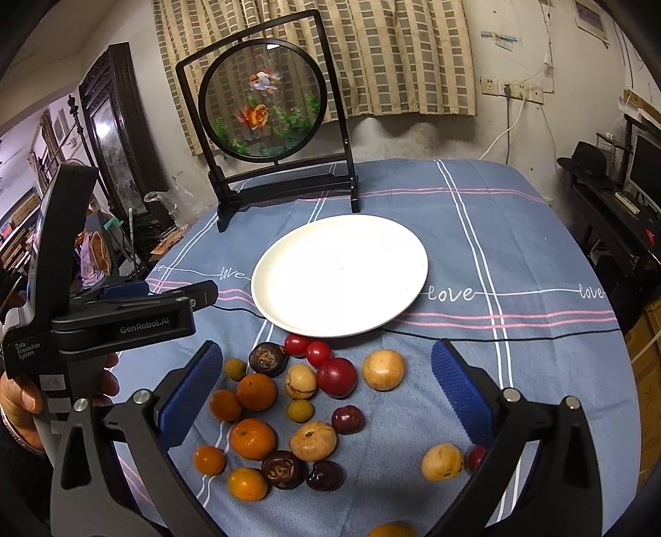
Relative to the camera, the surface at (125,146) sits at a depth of 1042 mm.
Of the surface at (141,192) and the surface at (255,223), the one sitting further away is the surface at (141,192).
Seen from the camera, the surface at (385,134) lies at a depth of 1015 mm.
